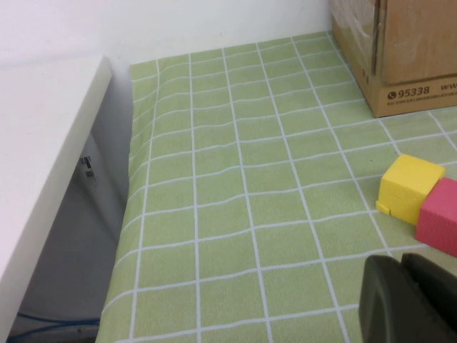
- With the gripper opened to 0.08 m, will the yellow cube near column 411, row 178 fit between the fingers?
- Yes
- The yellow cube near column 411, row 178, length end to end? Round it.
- 0.05 m
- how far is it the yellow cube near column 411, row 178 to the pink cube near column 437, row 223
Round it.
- 0.04 m
